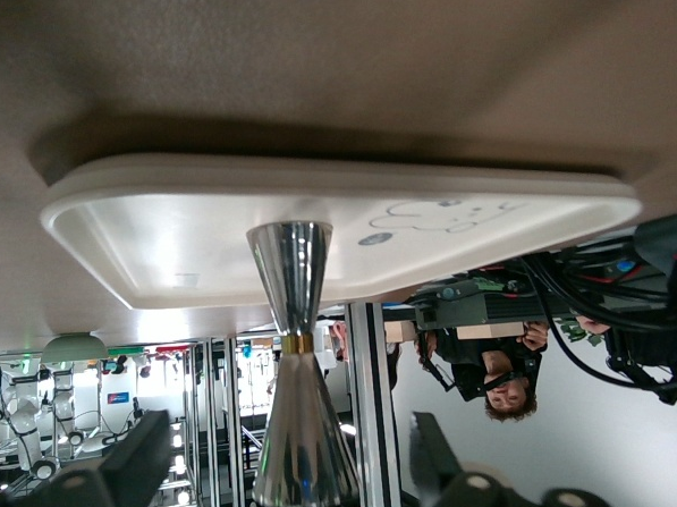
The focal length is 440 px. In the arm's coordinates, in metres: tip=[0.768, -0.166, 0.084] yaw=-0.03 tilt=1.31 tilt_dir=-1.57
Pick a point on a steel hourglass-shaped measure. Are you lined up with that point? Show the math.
Steel hourglass-shaped measure: pixel (293, 371)
Going straight down, the gripper lands at: (269, 213)
Gap right in the image ≈ 0.002 m
Gap up in the image ≈ -0.027 m
Image right, in the arm's axes = (cos(yaw), sin(yaw)) = (cos(-0.03), sin(-0.03)) = (1.000, -0.030)
Image up, in the arm's axes = (-sin(yaw), cos(yaw)) = (0.030, 1.000)
Move = gap right × image right + gap up × image up = 0.002 × (1.000, -0.030) + (-0.027) × (0.030, 1.000) = (0.001, -0.027) m
New position = tip + move = (0.768, -0.166) + (0.001, -0.027) = (0.769, -0.193) m
Length of the move = √(0.001² + (-0.027)²) = 0.027 m
Lined up (within 0.02 m)? 0.027 ≥ 0.02, so no
